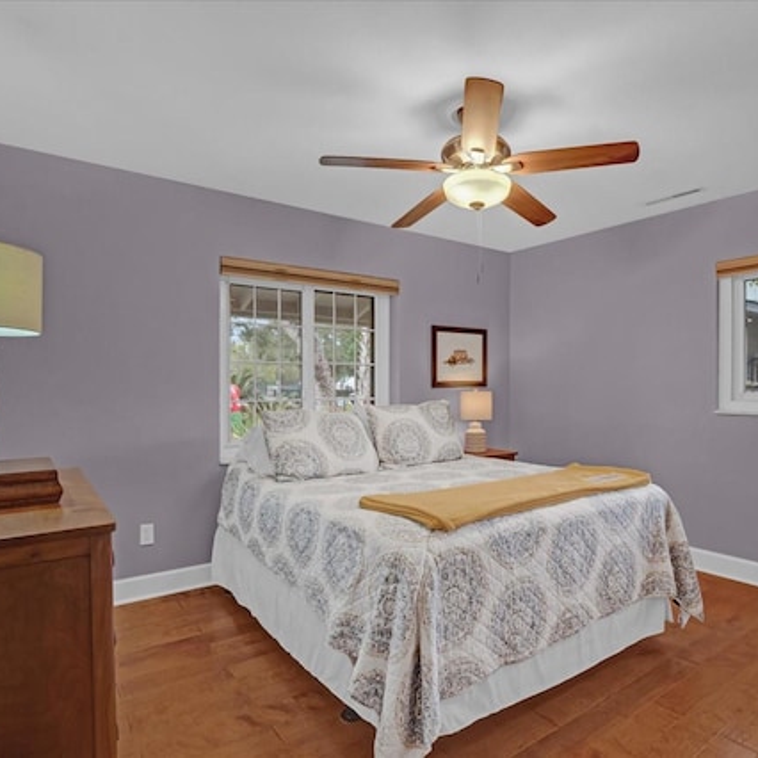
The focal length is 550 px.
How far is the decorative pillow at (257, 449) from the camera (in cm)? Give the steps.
Edge pixels: (256, 423), (269, 477)
Actual span ≈ 30.1 cm
Span in pixels = √((269 - 256)² + (477 - 423)²) = 56 px
Distance from the camera = focal length × actual span / span in pixels = 550 × 30.1 / 56 = 295.6 cm
